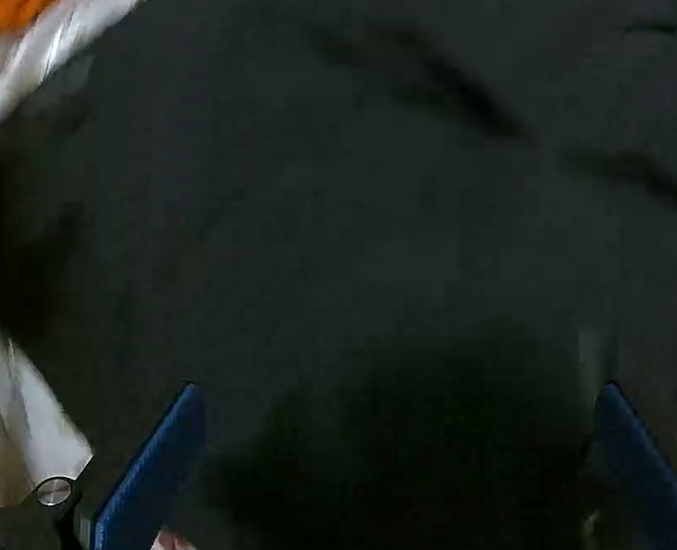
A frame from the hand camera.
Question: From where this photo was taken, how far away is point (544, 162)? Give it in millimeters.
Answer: Close to 264 mm.

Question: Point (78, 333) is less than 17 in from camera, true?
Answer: Yes

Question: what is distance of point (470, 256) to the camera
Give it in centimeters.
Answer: Maybe 22.4 cm.

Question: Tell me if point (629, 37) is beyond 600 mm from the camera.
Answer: No

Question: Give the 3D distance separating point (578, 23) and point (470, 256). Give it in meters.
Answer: Estimated: 0.255 m.

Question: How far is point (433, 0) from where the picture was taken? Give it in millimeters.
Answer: 330 mm from the camera.

